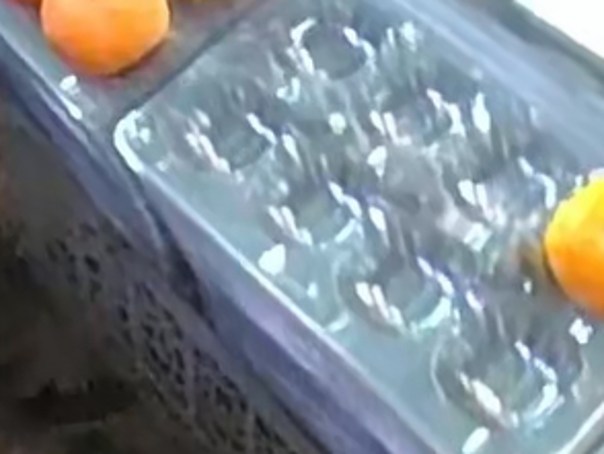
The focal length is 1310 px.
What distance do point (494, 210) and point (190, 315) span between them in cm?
30.4

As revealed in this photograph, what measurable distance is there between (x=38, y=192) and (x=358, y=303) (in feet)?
1.433

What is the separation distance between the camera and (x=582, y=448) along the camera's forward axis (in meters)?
0.499

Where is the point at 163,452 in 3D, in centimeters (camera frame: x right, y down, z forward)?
(-9.6, 15.7, 93.3)

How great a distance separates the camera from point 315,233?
1.990 ft

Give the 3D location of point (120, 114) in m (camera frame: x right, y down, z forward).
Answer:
(-0.089, -0.056, 0.652)

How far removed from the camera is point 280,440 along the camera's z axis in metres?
0.792

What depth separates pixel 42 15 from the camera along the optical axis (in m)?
0.652

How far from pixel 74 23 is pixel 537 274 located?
264 mm

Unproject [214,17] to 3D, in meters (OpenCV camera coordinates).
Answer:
(-0.044, -0.106, 0.666)

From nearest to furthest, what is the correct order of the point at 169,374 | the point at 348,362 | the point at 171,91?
the point at 348,362
the point at 171,91
the point at 169,374

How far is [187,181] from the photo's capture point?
622 millimetres

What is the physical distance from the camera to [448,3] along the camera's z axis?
0.639m

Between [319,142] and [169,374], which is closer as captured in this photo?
[319,142]

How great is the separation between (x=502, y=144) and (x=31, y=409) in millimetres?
484

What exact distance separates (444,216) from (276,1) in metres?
0.158

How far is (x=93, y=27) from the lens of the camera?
64.4 cm

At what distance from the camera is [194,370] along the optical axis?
2.832 ft

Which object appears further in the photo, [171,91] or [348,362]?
[171,91]

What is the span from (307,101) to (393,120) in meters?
0.042

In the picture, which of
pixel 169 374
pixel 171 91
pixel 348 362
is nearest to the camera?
pixel 348 362

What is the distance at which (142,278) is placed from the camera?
857mm
